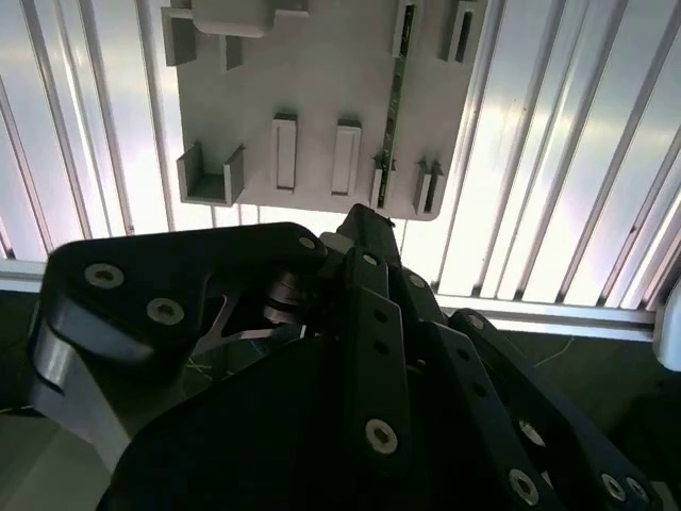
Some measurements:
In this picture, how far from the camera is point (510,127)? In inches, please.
around 12.4 inches

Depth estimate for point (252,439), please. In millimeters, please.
around 64 millimeters

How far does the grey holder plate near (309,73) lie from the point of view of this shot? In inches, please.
around 11.6 inches

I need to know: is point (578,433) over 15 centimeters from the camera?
no

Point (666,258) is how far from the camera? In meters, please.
around 0.366 meters

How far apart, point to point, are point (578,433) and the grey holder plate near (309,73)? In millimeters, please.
around 271 millimeters

